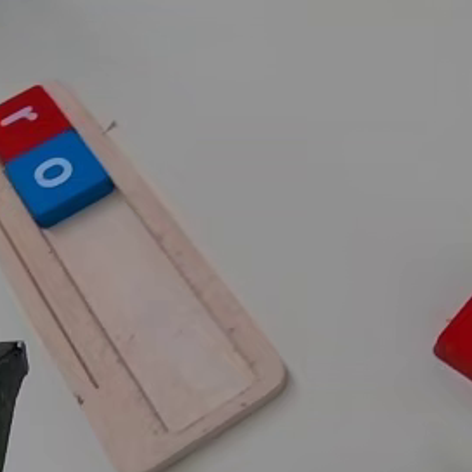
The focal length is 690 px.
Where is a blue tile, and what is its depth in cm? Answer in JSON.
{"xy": [59, 177], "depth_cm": 25.0}
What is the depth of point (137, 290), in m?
0.23
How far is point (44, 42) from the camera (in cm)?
29.9
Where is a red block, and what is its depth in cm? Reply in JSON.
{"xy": [25, 122], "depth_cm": 26.8}
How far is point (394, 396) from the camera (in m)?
0.20
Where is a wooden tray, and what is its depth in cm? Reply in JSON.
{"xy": [163, 360], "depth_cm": 21.7}
